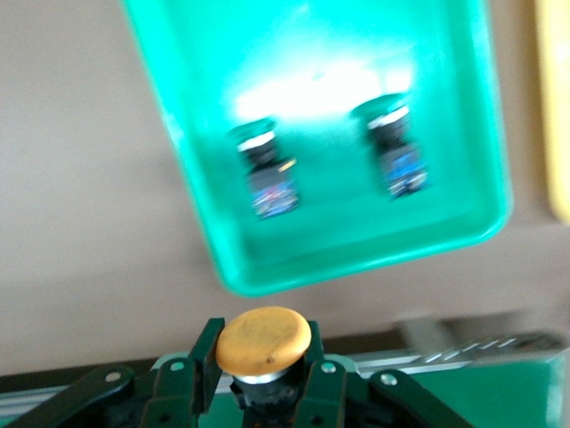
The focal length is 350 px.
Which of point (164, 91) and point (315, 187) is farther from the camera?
point (315, 187)

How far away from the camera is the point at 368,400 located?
0.349 feet

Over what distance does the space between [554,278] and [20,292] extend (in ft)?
1.724

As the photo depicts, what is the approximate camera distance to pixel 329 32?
27.6cm

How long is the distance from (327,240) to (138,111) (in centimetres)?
20.2

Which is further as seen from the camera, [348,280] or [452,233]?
[348,280]

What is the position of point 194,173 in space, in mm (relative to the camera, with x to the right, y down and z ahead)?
(-78, -35, 289)

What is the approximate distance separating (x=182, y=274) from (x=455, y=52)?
308 mm

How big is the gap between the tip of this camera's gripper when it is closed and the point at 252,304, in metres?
0.183

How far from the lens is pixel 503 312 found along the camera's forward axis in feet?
1.088

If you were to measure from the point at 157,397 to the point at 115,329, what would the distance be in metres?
0.301

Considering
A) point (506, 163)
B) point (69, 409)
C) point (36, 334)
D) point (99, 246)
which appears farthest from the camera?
point (36, 334)

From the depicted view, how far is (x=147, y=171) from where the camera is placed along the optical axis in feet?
1.022

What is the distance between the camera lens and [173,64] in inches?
11.12

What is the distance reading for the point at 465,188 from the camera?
0.301m

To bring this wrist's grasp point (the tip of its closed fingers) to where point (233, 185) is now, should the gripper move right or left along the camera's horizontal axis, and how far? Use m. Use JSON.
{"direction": "left", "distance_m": 0.037}

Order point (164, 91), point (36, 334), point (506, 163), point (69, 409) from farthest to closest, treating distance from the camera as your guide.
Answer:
point (36, 334)
point (506, 163)
point (164, 91)
point (69, 409)

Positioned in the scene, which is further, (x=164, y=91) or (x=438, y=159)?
(x=438, y=159)

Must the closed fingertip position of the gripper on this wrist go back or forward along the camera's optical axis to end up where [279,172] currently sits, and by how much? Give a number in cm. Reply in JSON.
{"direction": "forward", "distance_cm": 11.5}

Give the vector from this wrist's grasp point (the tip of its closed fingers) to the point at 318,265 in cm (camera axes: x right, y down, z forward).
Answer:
(3.9, -1.5, 14.9)

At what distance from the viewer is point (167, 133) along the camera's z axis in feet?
0.990

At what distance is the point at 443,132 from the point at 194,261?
0.254 m

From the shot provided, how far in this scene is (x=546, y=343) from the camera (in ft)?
0.904

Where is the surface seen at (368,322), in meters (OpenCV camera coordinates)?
(0.080, 0.106, 0.341)

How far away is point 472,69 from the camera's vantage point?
264 mm

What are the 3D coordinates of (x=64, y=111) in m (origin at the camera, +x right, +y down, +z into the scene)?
(-0.196, -0.091, 0.301)

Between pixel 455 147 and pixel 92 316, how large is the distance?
387mm
